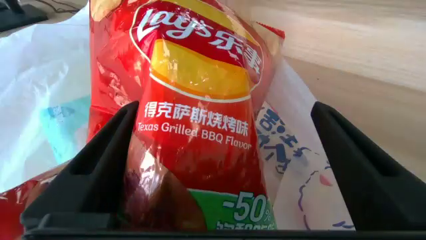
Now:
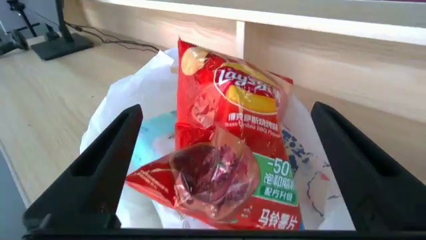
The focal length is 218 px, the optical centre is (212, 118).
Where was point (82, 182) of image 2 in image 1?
on the gripper
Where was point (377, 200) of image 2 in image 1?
on the gripper
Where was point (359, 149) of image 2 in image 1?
on the gripper
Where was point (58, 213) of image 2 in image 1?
on the gripper
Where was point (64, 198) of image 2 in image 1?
on the gripper
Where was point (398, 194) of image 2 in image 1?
on the gripper
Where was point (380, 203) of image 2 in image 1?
on the gripper
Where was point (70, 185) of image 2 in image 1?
on the gripper
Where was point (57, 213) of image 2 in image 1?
on the gripper
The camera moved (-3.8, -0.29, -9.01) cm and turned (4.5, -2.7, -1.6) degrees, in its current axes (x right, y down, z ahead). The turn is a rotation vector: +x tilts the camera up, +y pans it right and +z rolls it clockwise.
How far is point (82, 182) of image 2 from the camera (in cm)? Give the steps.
Match in image 1: it moves with the camera, so can't triangulate
Depth ~ 7.1 cm
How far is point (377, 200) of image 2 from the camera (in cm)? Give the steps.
Match in image 1: it moves with the camera, so can't triangulate
Depth ~ 7.2 cm
